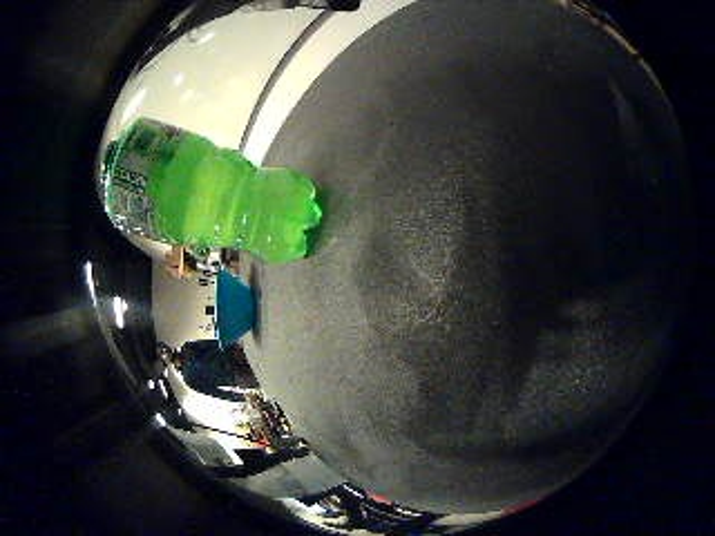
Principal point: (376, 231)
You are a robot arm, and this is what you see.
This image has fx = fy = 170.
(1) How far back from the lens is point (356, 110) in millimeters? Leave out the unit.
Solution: 138
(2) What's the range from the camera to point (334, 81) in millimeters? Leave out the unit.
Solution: 241
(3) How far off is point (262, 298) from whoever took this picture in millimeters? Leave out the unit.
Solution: 213
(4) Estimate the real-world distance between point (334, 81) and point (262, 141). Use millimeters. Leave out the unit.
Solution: 653
